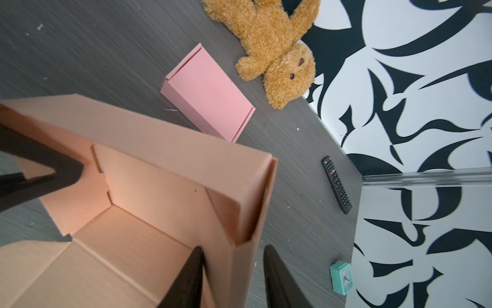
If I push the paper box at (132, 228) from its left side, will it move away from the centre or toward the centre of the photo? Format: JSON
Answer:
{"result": "toward the centre"}
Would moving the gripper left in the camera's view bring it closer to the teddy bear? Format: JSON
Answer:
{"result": "no"}
